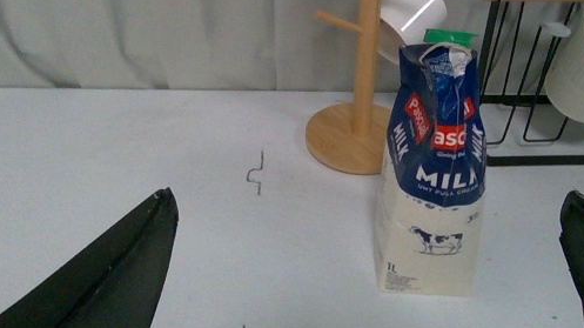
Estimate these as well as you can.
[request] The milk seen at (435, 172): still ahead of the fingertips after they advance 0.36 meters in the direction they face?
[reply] no
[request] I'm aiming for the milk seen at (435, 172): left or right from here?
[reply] right
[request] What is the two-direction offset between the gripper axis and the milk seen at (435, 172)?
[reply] 0.066 meters to the right, 0.120 meters down
